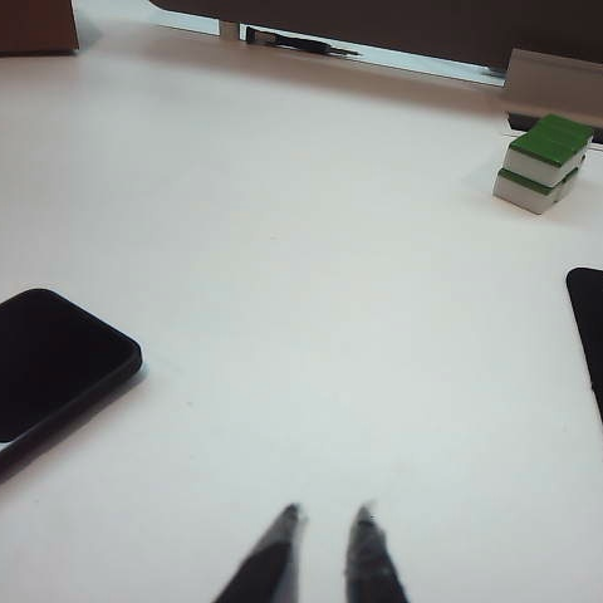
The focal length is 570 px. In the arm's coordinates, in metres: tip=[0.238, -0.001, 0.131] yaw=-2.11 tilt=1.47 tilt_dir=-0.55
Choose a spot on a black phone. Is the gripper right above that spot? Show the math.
Black phone: pixel (45, 358)
Going straight down, the gripper lands: below the picture
Error right in the picture ≈ -0.126 m
Error up in the picture ≈ 0.130 m
Picture right, in the arm's axes = (cos(yaw), sin(yaw)) = (cos(-2.11), sin(-2.11)) = (-0.513, -0.858)
Picture up, in the arm's axes = (-sin(yaw), cos(yaw)) = (0.858, -0.513)
Move = error right × picture right + error up × picture up = -0.126 × (-0.513, -0.858) + 0.130 × (0.858, -0.513) = (0.176, 0.041) m
Target = tip + move = (0.238, -0.001) + (0.176, 0.041) = (0.414, 0.040) m
Length of the move = √(0.176² + 0.041²) = 0.181 m
Lined up (within 0.02 m)? 0.181 ≥ 0.02, so no
